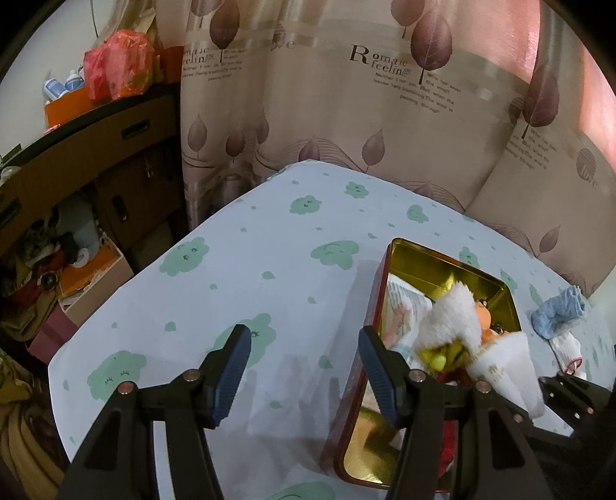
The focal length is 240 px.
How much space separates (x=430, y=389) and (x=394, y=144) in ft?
1.601

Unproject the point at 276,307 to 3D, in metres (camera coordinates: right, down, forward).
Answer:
(-0.025, 0.039, 0.218)

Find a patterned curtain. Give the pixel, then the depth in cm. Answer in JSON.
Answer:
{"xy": [347, 96], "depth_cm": 39.7}

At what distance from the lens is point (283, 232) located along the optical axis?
301mm

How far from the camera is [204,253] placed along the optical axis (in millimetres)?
256

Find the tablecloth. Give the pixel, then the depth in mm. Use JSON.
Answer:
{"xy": [246, 250], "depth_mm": 269}

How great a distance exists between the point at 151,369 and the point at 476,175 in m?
0.596

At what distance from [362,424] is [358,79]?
548 mm

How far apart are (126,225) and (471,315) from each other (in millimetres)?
828

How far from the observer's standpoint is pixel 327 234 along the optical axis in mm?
311

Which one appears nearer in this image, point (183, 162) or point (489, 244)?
point (489, 244)

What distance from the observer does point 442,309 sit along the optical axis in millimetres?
146

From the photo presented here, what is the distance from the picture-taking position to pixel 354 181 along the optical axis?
1.479 feet

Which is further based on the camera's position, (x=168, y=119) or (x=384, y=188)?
(x=168, y=119)

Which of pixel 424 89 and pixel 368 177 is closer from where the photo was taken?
pixel 424 89

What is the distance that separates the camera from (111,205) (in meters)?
0.501

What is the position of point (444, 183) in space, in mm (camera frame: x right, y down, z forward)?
(301, -177, 419)

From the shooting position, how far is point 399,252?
0.252 meters

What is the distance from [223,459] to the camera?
4.54 inches
